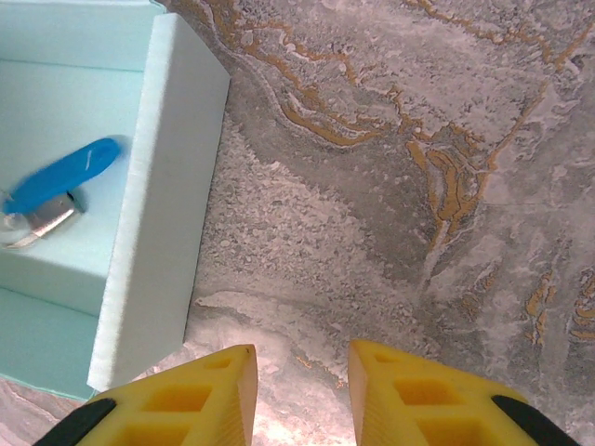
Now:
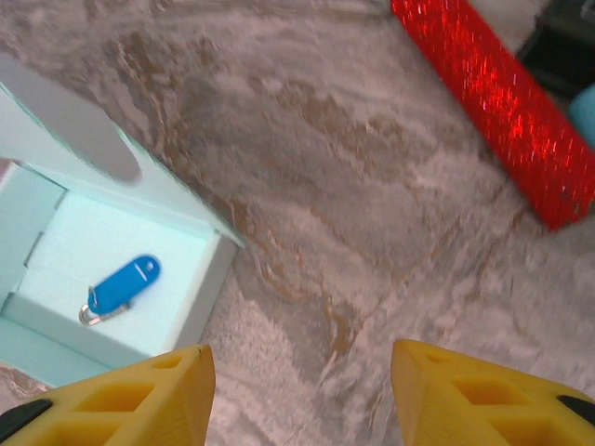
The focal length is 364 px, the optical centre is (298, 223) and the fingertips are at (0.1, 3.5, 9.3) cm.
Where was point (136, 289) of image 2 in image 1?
[80, 180]
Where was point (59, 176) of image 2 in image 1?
out of view
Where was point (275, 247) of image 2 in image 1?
[298, 59]
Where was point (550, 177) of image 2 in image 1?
out of view
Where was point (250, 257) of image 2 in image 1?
[256, 88]
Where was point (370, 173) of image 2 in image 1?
out of view
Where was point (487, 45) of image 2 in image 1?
out of view
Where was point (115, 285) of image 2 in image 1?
[48, 182]
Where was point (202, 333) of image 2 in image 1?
[201, 236]
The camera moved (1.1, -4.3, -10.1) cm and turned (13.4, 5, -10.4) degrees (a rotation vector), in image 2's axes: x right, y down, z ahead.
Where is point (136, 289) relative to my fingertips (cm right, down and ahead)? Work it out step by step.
Same point in image 1: (80, 180)
Lens distortion: small
Without the rotation = (80, 180) rotated by (-13.4, -5, 10.4) degrees = (42, 222)
Disparity in x = 42 - 136 = -94 px
Pixels from centre = 42 - 298 = -256 px
Depth = (focal length · move right - pixels from centre · move ahead) / disparity = (364 · 1.1 - (-256) · (-10.1)) / (-94) = (400.4 - 2585.6) / (-94) = -2185.2 / (-94) = 23.2 cm
Right of the camera = (x - centre x) · depth / focal length = (136 - 298) · 23.2 / 364 = -10.3 cm
Down from the camera = (y - centre y) · depth / focal length = (289 - 223) · 23.2 / 364 = 4.2 cm
Offset = (right, down, depth) - fingertips = (-10.3, 4.2, 23.2) - (0.1, 3.5, 9.3) = (-10.4, 0.7, 13.9) cm
Is that point where the fingertips would close? no
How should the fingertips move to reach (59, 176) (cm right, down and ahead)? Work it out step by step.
Same point in image 1: out of view, so can't triangulate
Depth ≈ 23.8 cm
Right of the camera ≈ -15.9 cm
Down from the camera ≈ -3.1 cm
Offset = (right, down, depth) - fingertips = (-15.9, -3.1, 23.8) - (0.1, 3.5, 9.3) = (-16.0, -6.6, 14.5) cm
Is that point where the fingertips would close? no
